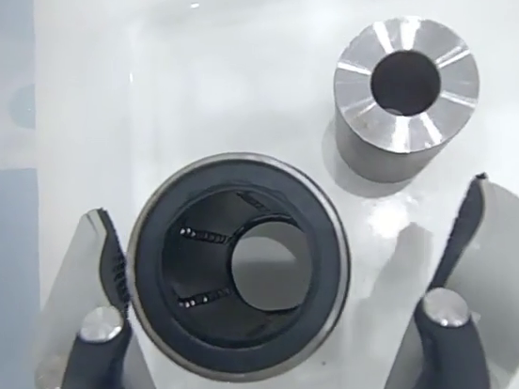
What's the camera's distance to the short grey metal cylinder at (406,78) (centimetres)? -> Approximately 12cm.
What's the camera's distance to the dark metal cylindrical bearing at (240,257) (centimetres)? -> Approximately 16cm.
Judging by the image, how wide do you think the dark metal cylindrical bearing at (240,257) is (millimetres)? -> I'd put it at 50mm.
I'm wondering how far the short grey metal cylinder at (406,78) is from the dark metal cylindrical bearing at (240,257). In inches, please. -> Roughly 3in in a straight line.
